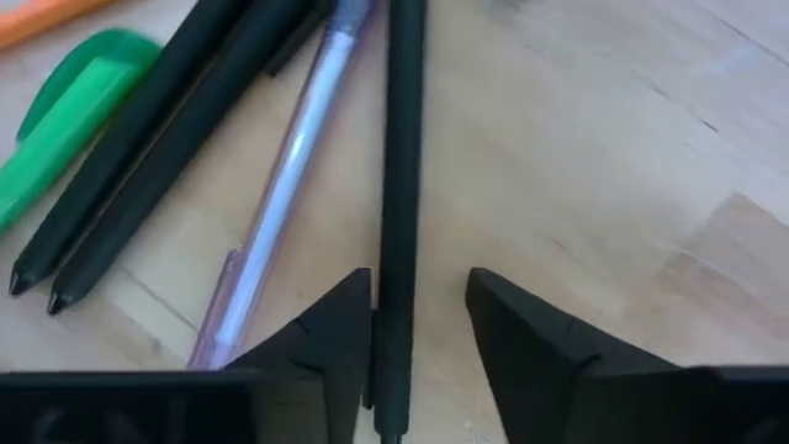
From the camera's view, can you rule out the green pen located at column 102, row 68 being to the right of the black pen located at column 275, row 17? yes
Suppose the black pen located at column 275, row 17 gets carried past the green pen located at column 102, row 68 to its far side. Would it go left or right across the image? left
